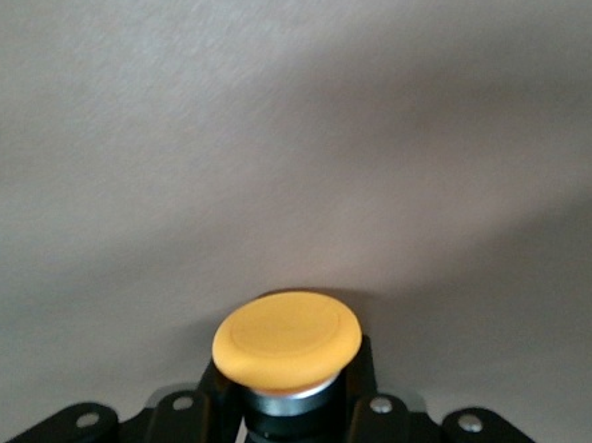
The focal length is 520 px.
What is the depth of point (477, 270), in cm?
15.0
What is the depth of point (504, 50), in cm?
13.3
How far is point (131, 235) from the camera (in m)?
0.157
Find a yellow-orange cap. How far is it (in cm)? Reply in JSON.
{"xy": [286, 342], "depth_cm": 13.1}
